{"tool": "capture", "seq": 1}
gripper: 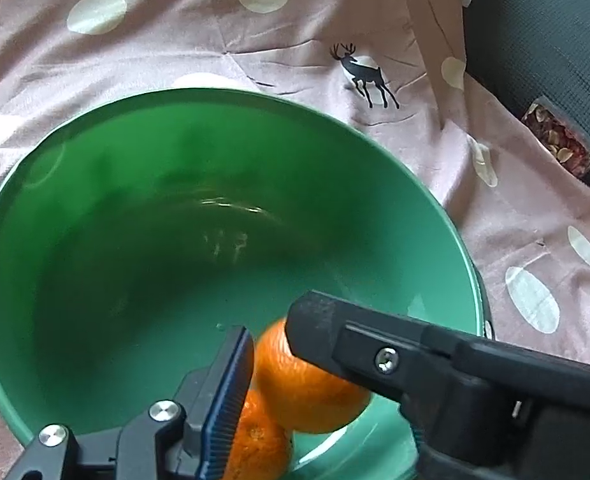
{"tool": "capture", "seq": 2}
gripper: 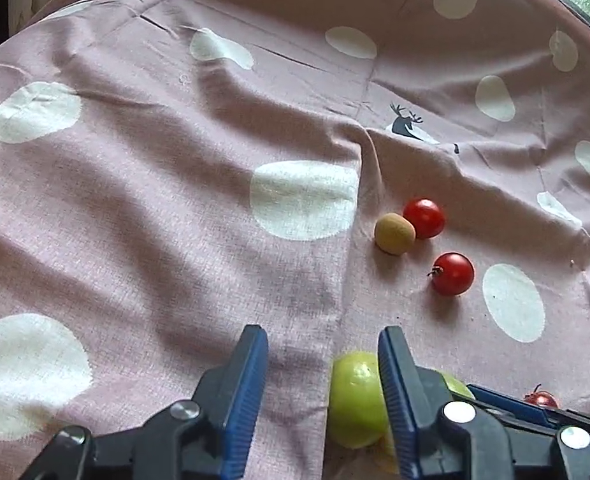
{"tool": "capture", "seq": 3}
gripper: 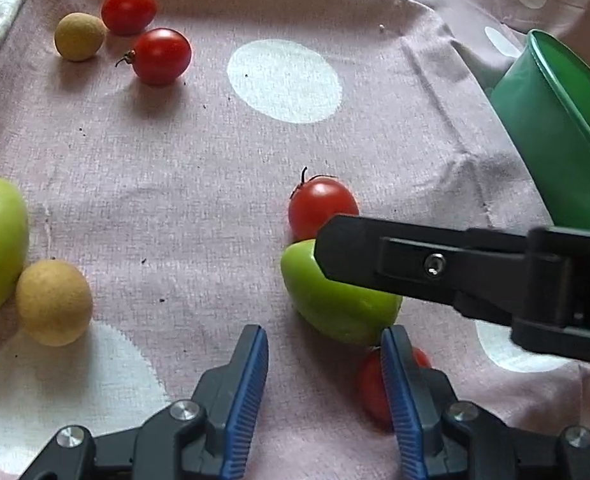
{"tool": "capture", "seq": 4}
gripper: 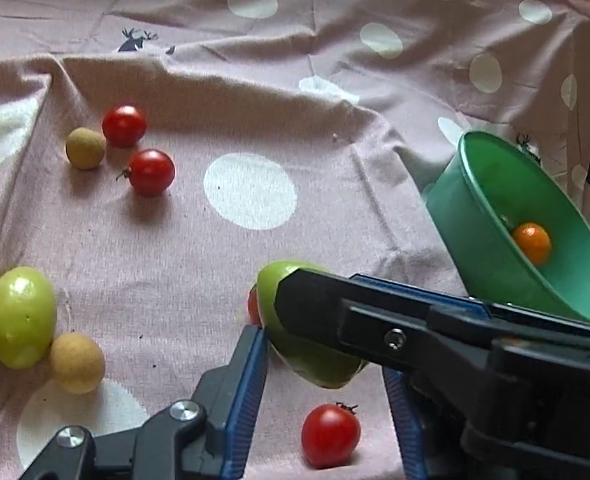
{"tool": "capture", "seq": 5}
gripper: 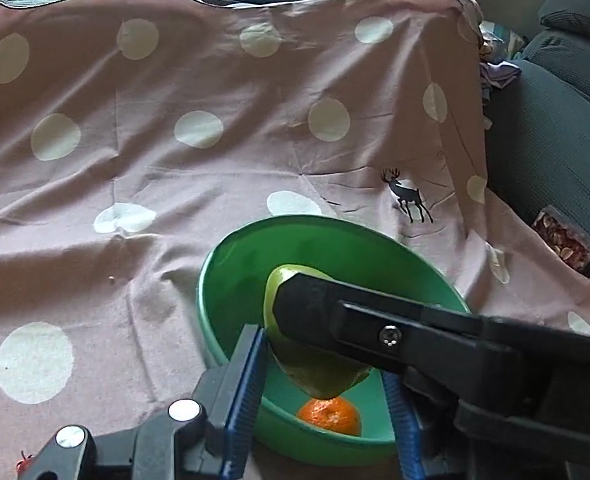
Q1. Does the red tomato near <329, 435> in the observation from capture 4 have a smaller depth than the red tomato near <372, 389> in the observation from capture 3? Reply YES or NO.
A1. NO.

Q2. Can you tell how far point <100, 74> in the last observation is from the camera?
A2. Approximately 45.5 cm.

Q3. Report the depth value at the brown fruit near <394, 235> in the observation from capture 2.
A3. Approximately 23.8 cm.

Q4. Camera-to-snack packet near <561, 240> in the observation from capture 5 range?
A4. Approximately 54.2 cm.

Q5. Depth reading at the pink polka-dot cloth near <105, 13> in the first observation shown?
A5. Approximately 33.3 cm.

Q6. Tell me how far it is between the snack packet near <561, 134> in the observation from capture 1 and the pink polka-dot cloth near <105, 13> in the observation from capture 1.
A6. Approximately 58.3 cm.

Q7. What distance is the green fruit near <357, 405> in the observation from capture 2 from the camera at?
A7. Approximately 14.7 cm.

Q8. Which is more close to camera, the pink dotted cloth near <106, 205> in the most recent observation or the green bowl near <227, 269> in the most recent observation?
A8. The green bowl.

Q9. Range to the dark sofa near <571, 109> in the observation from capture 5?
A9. Approximately 64.6 cm.

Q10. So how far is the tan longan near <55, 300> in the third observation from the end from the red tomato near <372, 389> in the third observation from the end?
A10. Approximately 10.5 cm.

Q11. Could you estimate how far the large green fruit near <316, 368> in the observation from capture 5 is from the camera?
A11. Approximately 11.2 cm.

